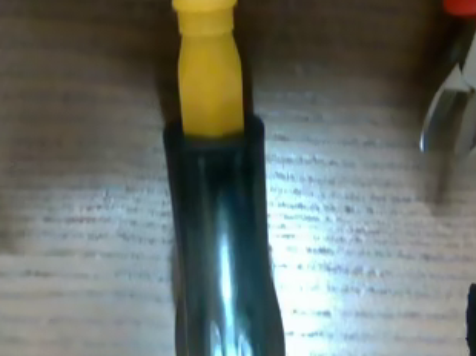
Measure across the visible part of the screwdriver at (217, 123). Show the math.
True size ≈ 1.8 cm
Edges: (168, 126), (260, 121)
Size in the image = √((260 − 168)² + (126 − 121)²) = 92 px
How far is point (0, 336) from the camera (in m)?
0.12
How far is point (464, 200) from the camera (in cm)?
11.0
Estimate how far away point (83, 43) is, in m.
0.09
